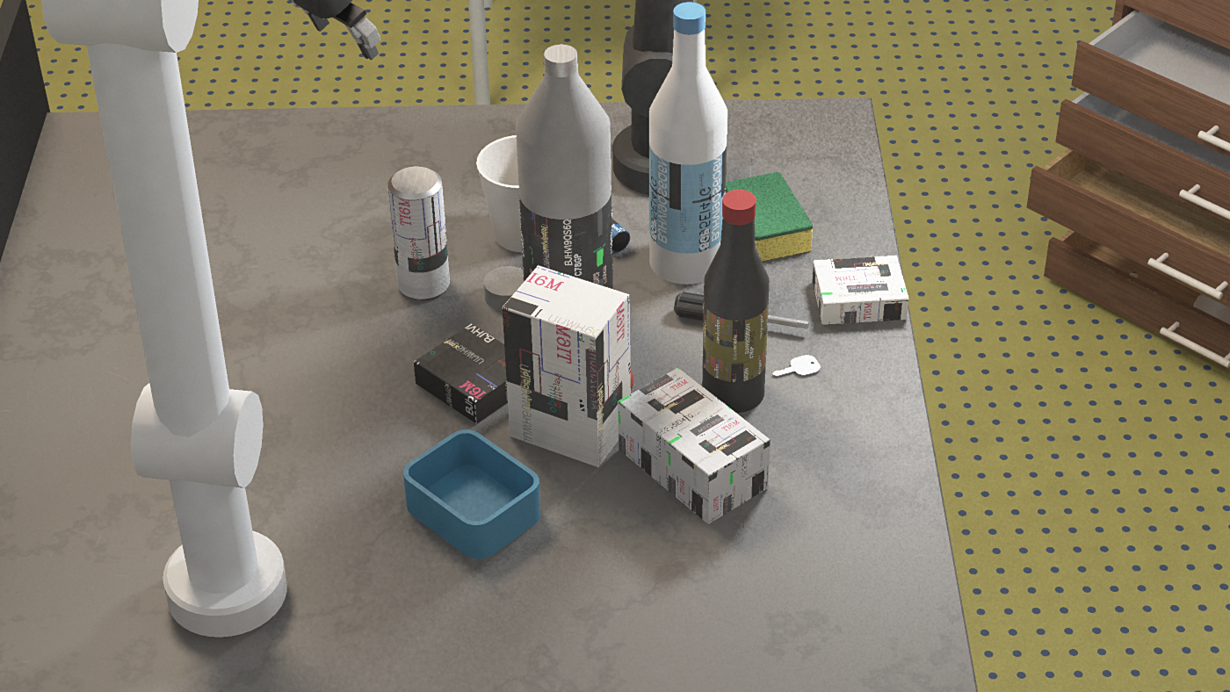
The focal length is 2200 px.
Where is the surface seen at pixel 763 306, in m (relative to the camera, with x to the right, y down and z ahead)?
(0.137, -0.036, 2.022)

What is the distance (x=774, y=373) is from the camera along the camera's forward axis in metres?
2.129

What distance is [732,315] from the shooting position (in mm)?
2013

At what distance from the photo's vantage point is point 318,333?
2.187 m

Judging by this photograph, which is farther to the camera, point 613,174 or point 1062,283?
point 1062,283

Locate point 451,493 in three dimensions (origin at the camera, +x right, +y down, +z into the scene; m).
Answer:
(-0.149, 0.135, 2.009)

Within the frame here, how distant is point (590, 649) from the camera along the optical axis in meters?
1.870

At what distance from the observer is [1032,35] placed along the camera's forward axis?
4268 mm

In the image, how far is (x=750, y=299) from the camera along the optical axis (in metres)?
2.003

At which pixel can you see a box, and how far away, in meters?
(466,373), 2.094 meters

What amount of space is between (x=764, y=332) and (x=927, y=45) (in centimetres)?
231.9

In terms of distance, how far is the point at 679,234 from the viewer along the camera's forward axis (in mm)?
2197

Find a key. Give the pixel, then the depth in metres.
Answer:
(800, 367), 2.135 metres

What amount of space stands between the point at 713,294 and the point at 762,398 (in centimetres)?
14.4

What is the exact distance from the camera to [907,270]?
3.727 m

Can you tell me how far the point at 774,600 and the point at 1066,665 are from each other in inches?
50.16

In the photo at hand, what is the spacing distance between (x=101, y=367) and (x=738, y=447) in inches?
25.33

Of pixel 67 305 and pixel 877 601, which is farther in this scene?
pixel 67 305

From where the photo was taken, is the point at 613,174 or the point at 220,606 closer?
the point at 220,606
